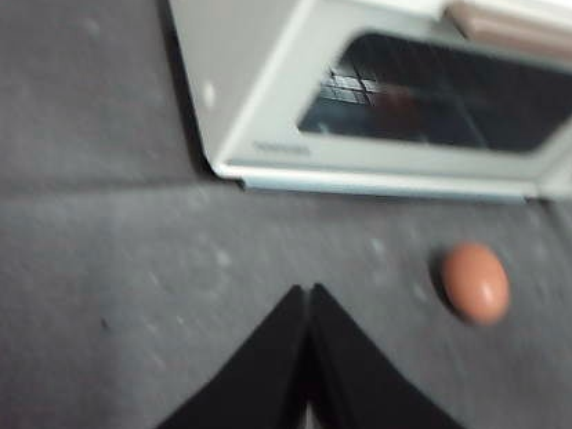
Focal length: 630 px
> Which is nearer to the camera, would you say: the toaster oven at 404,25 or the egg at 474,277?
The toaster oven.
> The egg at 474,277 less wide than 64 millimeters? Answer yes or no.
Yes.
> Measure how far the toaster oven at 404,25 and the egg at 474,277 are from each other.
199 millimeters.
